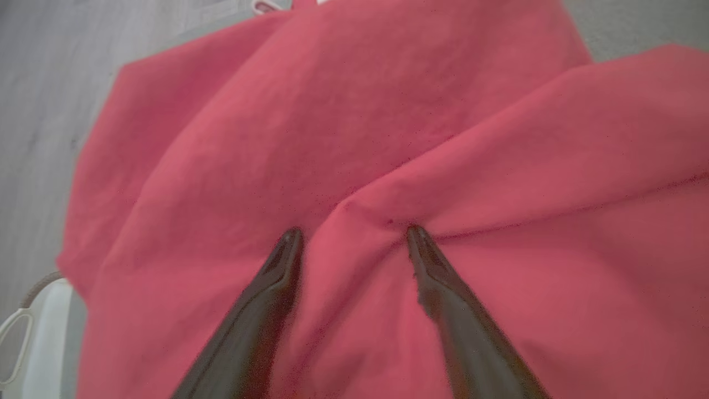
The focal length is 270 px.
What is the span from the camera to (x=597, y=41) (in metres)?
0.153

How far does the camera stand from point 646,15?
0.512ft

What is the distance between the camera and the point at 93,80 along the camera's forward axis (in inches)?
31.91

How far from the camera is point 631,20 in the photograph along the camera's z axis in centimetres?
15.6

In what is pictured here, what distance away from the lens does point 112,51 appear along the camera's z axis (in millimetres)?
847

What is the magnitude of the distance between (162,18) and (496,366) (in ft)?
4.146

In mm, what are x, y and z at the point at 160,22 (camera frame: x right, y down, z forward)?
(-647, -630, 864)

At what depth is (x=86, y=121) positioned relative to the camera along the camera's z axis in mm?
752

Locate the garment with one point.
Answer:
[388,110]

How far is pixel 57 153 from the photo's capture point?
724mm

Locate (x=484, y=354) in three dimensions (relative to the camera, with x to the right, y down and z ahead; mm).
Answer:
(29, 32, 59)

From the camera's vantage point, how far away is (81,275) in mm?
104
